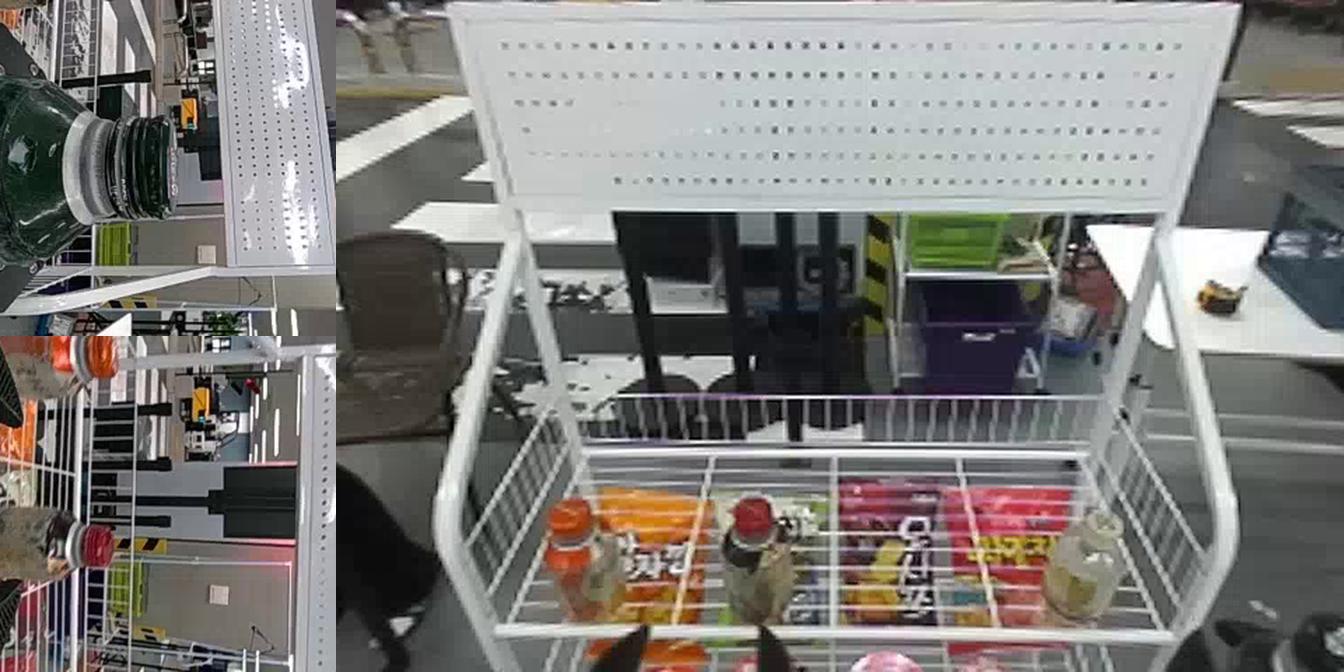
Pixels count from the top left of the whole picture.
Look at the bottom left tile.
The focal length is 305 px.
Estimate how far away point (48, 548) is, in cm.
24.3
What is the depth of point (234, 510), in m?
1.321
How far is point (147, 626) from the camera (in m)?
2.117
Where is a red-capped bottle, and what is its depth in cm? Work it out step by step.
Location: (24, 543)
Edges: (35, 583), (38, 507)
Apparent size = sqrt((38 - 35)**2 + (583 - 507)**2) = 76 px
Real size ~ 6.5 cm
Distance = focal length * real size / apparent size = 305 * 6.5 / 76 = 26.1 cm
